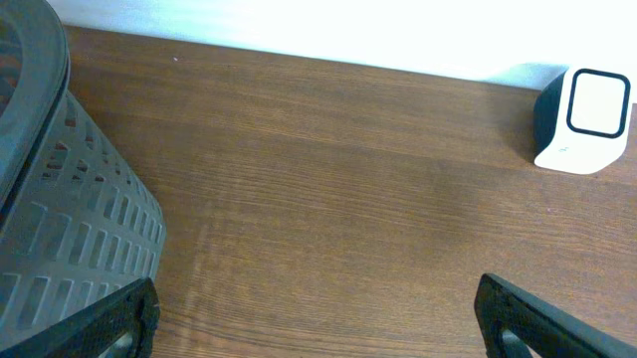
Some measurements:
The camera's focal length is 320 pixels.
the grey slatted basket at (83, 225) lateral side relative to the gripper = left
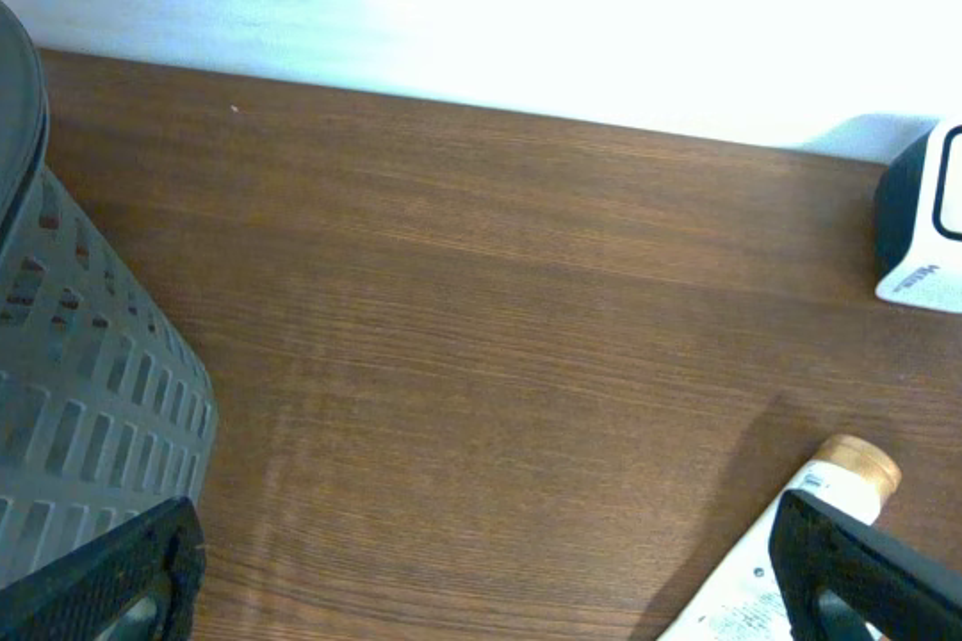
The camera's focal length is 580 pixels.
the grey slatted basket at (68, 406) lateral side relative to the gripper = left
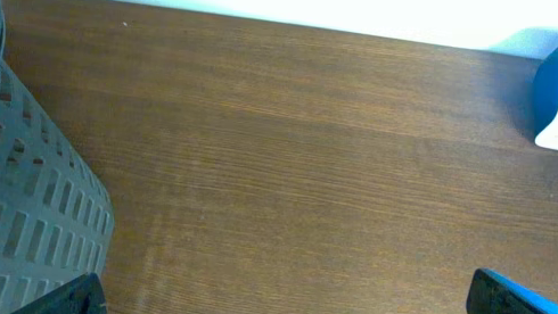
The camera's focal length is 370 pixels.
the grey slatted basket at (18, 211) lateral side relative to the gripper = left
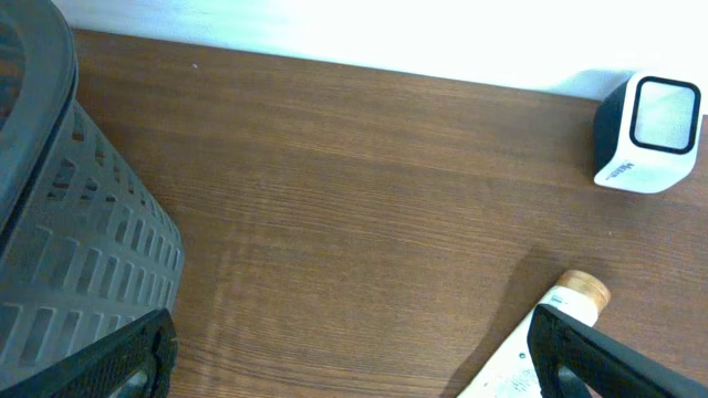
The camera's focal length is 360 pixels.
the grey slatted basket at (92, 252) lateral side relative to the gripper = left
